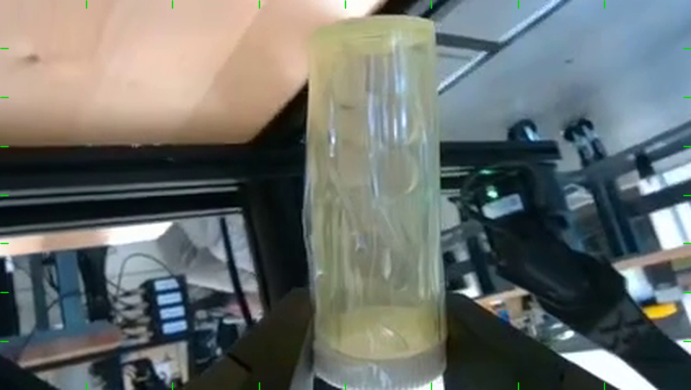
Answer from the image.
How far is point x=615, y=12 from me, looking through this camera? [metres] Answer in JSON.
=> {"answer_m": 2.090}
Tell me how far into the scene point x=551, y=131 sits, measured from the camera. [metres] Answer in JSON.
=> {"answer_m": 3.512}
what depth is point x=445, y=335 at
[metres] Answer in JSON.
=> {"answer_m": 0.092}
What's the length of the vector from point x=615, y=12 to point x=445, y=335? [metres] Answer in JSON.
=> {"answer_m": 2.362}
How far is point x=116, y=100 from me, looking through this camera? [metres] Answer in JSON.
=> {"answer_m": 0.216}
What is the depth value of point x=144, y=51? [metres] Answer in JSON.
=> {"answer_m": 0.189}
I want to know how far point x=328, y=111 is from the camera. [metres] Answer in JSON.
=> {"answer_m": 0.092}
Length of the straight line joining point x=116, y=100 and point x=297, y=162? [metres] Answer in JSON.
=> {"answer_m": 0.101}
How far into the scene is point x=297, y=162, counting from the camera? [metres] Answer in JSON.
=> {"answer_m": 0.287}
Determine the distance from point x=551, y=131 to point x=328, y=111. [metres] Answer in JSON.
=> {"answer_m": 3.700}
